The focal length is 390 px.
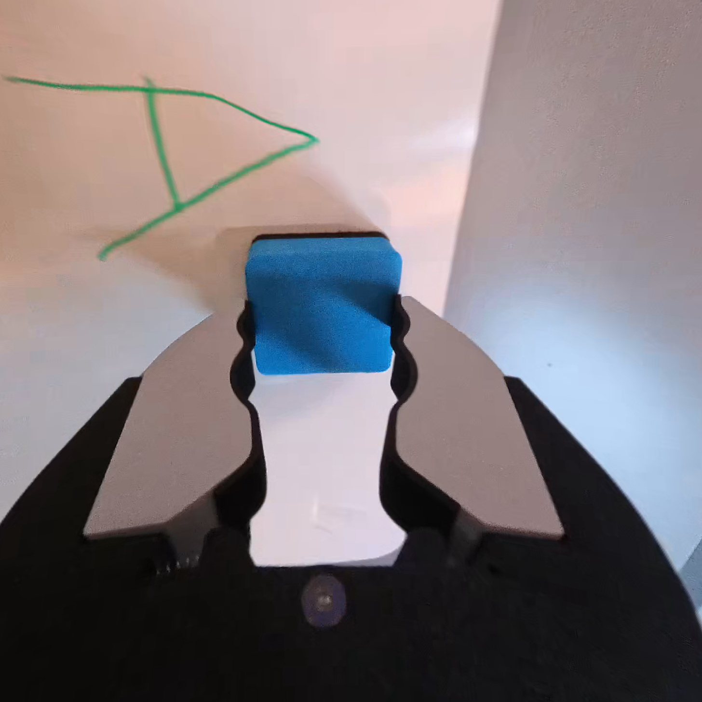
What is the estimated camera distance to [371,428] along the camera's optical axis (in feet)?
0.656

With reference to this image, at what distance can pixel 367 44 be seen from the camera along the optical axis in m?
0.106

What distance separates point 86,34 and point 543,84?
13.2cm

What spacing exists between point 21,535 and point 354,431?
0.494ft

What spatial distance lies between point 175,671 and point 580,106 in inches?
6.58

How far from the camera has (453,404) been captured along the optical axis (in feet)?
0.287

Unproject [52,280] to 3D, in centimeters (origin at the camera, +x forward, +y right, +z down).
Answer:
(13.1, -10.9, -2.6)

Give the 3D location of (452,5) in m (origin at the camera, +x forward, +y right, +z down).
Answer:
(0.104, 0.028, -0.096)

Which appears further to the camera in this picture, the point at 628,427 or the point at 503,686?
the point at 628,427

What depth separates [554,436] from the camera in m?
0.082

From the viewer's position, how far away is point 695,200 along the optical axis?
0.494 ft

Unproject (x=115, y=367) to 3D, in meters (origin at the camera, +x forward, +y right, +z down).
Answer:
(0.156, -0.099, 0.006)

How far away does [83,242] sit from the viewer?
0.125 metres

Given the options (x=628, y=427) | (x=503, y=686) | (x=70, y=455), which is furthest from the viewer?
(x=628, y=427)

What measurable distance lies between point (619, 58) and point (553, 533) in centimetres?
13.8

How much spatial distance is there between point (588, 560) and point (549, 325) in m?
0.132

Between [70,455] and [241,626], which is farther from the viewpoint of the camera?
[70,455]

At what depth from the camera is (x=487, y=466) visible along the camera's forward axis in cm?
7.5

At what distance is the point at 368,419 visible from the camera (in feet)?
0.640

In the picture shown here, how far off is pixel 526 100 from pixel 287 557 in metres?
0.274

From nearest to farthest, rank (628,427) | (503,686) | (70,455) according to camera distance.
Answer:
(503,686)
(70,455)
(628,427)

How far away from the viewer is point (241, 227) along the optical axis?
131mm
